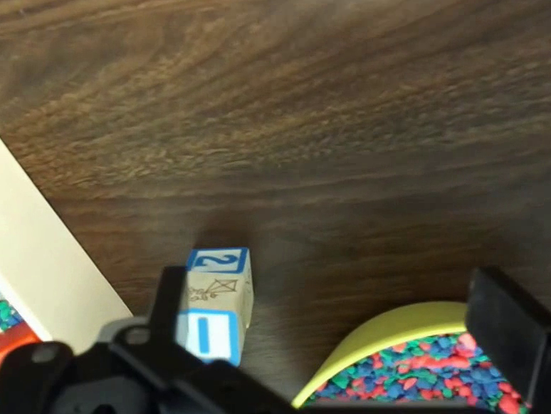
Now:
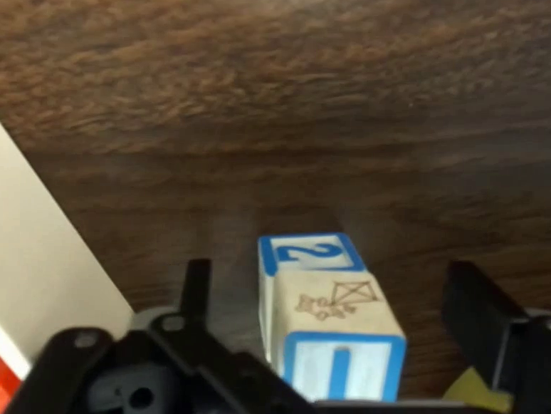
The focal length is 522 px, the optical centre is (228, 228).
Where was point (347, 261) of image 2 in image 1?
[236, 266]
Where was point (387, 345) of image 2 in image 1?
[226, 317]
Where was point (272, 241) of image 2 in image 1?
[198, 253]
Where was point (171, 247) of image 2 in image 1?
[139, 256]
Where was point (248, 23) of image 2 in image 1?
[170, 121]
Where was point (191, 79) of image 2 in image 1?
[140, 154]
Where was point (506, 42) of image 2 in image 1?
[335, 126]
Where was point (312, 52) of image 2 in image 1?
[212, 136]
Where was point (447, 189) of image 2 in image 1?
[313, 219]
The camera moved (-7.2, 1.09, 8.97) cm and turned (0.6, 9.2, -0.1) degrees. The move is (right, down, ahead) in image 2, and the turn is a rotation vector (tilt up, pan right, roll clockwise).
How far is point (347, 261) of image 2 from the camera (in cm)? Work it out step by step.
Same point in image 1: (236, 266)
Lens distortion: small
Corrected for the turn = (236, 266) rotated by (-0.6, -9.2, 0.1) degrees = (152, 272)
Shift in x = 152 - 347 = -195 px
Pixels from centre = 152 - 228 = -76 px
Depth = (focal length * move right - pixels from centre * move ahead) / shift = (522 * (-7.2) - (-76) * 8.97) / (-195) = (-3758.4 - (-681.72)) / (-195) = -3076.68 / (-195) = 15.8 cm
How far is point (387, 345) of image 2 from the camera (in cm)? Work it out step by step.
Same point in image 1: (226, 317)
Lens distortion: small
Corrected for the turn = (226, 317) rotated by (-0.6, -9.2, 0.1) degrees = (141, 324)
Shift in x = 141 - 387 = -246 px
Pixels from centre = 141 - 228 = -87 px
Depth = (focal length * move right - pixels from centre * move ahead) / shift = (522 * (-7.2) - (-87) * 8.97) / (-246) = (-3758.4 - (-780.39)) / (-246) = -2978.01 / (-246) = 12.1 cm
